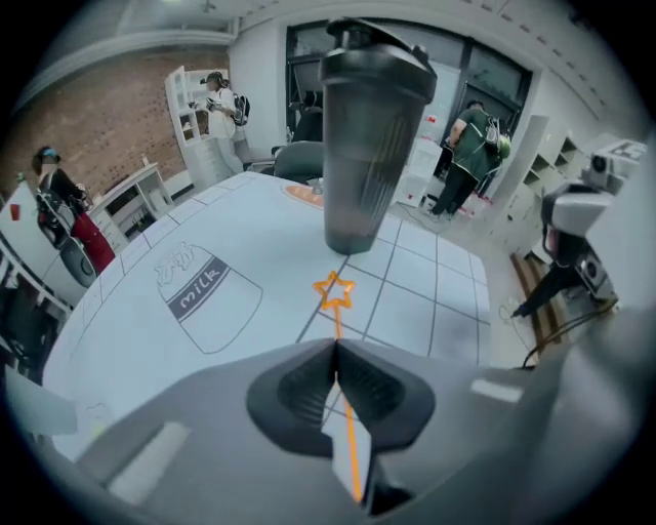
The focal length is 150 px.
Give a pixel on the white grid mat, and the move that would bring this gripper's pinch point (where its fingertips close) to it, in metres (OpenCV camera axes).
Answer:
(432, 298), offset (0.112, -0.009, 0.054)

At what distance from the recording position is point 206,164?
5.606 ft

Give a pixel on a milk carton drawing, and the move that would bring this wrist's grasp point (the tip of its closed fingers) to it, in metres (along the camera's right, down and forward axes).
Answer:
(200, 291), offset (-0.161, -0.019, 0.036)

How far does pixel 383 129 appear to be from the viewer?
85 millimetres

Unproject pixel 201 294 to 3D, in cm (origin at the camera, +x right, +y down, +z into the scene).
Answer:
(-15.0, 3.7, 14.4)

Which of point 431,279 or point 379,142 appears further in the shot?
point 431,279

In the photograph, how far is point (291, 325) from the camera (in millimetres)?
137

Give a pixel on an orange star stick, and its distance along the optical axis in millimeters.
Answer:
(335, 291), 164 millimeters

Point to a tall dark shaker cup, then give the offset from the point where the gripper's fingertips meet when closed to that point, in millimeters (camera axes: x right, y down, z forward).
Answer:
[368,143], offset (19, -140, -16)

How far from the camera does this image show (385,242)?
0.720 ft

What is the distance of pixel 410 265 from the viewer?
0.641 feet

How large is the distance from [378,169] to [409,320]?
0.147 metres

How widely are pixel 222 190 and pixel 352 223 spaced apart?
33.8 centimetres

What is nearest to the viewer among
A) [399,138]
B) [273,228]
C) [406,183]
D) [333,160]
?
[399,138]

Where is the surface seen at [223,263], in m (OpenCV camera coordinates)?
(-0.138, 0.001, 0.174)

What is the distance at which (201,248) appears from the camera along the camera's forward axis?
186mm

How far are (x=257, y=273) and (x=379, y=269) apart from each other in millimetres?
148

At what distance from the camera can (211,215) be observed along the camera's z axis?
235 millimetres

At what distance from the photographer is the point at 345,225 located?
0.163 meters

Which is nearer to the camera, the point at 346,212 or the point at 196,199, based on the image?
the point at 346,212

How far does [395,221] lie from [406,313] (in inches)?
6.51
